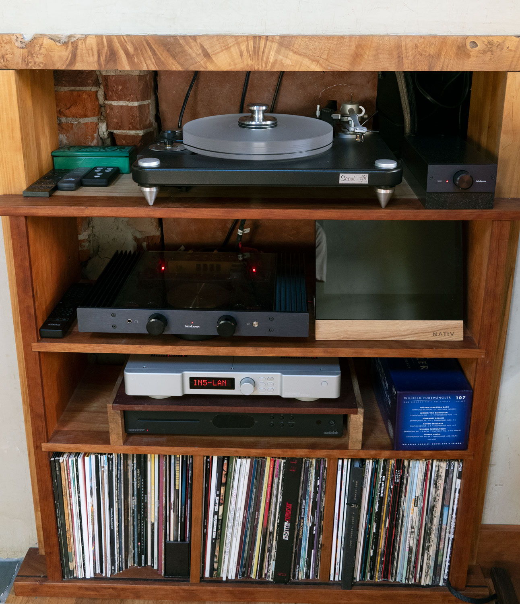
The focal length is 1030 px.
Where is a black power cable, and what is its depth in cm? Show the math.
Pixel: (186, 98)
Opposite edges: (178, 129), (195, 71)
Size in the image = sqrt((195 - 178)**2 + (129 - 71)**2) = 60 px
True size ~ 12.7 cm
Distance from the camera = focal length * true size / size in the image = 1030 * 12.7 / 60 = 218.0 cm
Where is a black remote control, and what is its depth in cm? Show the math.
Pixel: (65, 311)
Opposite edges: (46, 337), (84, 283)
Size in the image = sqrt((84 - 46)**2 + (337 - 283)**2) = 66 px
True size ~ 13.4 cm
Distance from the camera = focal length * true size / size in the image = 1030 * 13.4 / 66 = 209.1 cm
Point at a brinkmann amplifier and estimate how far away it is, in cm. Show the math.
Pixel: (199, 294)
Opposite edges: (83, 300), (306, 293)
Size in the image = sqrt((306 - 83)**2 + (300 - 293)**2) = 223 px
True size ~ 44.8 cm
Distance from the camera = focal length * true size / size in the image = 1030 * 44.8 / 223 = 206.9 cm
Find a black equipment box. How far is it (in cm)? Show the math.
Pixel: (234, 423)
Opposite edges: (125, 421), (342, 425)
Size in the image = sqrt((342 - 125)**2 + (425 - 421)**2) = 217 px
True size ~ 45.1 cm
Distance from the camera = focal length * true size / size in the image = 1030 * 45.1 / 217 = 214.1 cm
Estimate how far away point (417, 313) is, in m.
2.04
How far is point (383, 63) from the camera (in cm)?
187.9
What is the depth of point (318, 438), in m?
2.15
